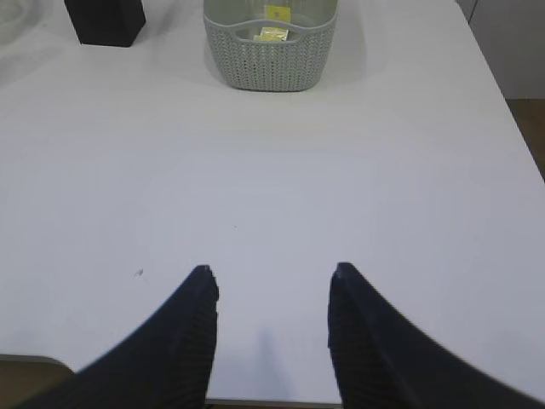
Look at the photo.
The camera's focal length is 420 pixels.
Question: Depth check: which is nearer the camera, pixel <197, 302> or pixel <32, 340>?
Answer: Pixel <197, 302>.

Question: Estimate the distance between the camera and pixel <530, 41>. A rough figure will do.
Answer: ~1404 mm.

Question: From pixel <497, 276>, how far is pixel <197, 302>? A rough figure will do.
Answer: ~341 mm.

